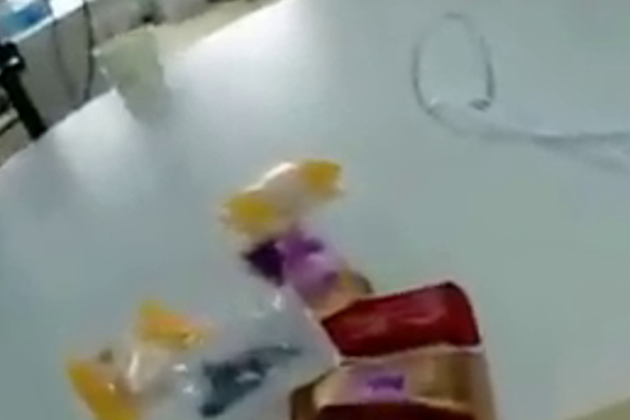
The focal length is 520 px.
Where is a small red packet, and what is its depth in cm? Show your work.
Location: (433, 316)
Edges: (325, 328), (471, 313)
Span in pixels = √((471 − 325)² + (328 − 313)²) = 147 px
Actual span ≈ 7.0 cm
Distance from the camera = focal length × actual span / span in pixels = 520 × 7.0 / 147 = 24.8 cm
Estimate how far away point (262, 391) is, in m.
0.228
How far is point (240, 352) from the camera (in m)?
0.242
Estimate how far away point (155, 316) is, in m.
0.276
